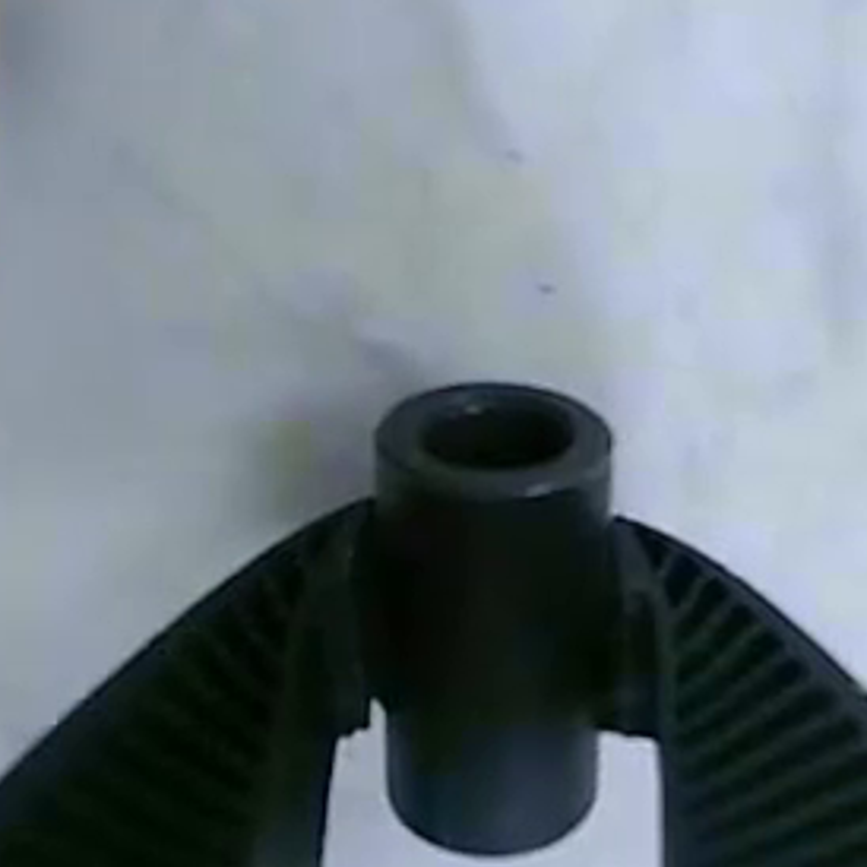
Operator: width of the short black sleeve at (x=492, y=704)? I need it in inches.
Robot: It measures about 0.8 in.
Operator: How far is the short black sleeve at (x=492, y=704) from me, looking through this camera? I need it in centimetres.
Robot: Roughly 11.8 cm.
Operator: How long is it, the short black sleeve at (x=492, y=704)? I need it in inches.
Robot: My estimate is 1.6 in.
